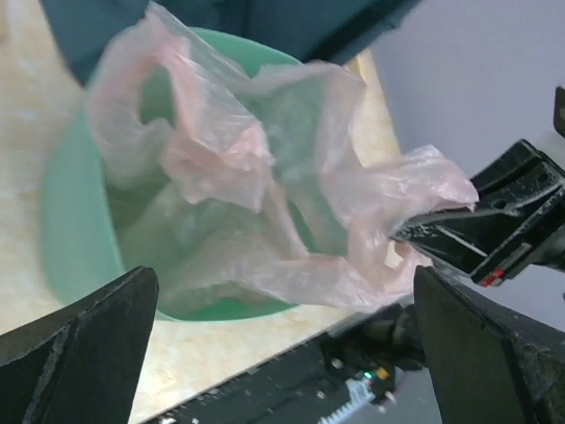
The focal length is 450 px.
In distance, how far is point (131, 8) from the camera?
0.549 meters

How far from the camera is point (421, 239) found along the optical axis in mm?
331

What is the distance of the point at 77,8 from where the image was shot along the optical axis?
0.530m

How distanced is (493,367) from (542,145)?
0.305 meters

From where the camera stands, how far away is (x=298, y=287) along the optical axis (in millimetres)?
297

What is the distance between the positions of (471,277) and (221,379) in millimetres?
355

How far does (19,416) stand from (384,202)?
0.870ft

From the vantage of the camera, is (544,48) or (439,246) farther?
(544,48)

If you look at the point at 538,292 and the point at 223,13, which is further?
the point at 538,292

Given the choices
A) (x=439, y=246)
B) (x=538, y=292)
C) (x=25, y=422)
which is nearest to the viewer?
(x=25, y=422)

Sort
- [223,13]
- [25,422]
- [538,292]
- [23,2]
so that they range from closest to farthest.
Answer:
[25,422], [23,2], [223,13], [538,292]

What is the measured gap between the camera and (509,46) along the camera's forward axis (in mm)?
772

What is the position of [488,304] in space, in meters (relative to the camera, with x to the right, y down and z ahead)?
(0.047, 0.021, 0.101)

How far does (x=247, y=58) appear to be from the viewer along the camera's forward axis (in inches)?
14.00

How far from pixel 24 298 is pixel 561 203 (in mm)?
486

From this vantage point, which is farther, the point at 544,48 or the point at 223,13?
the point at 544,48

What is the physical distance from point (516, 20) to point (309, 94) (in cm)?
64.1

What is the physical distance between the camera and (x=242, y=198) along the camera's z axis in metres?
0.267

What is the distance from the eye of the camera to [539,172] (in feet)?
1.042

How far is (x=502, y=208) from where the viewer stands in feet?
1.041

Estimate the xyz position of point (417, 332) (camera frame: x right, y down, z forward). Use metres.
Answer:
(0.189, 0.169, 0.627)

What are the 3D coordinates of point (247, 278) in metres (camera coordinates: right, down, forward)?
(-0.023, 0.044, 0.297)

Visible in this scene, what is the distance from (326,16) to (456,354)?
45.0 centimetres
